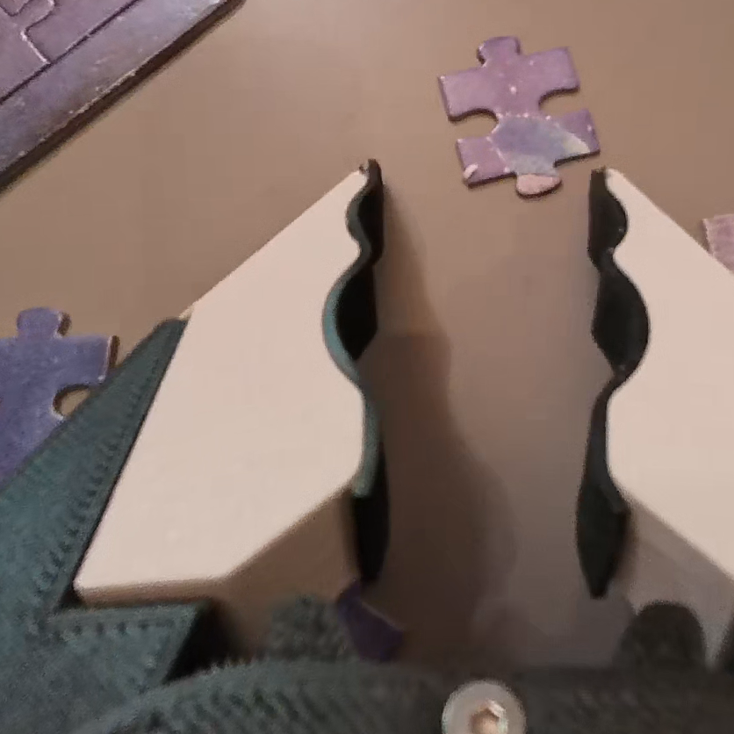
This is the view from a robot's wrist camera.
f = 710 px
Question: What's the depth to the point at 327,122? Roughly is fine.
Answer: Estimated at 0.16 m.

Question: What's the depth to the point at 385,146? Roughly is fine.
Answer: Estimated at 0.15 m.

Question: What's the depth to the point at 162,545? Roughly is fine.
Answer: Estimated at 0.07 m.

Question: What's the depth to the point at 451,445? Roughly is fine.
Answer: Estimated at 0.15 m.

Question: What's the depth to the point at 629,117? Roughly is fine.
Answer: Estimated at 0.14 m.

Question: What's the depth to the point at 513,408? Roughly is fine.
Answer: Estimated at 0.14 m.

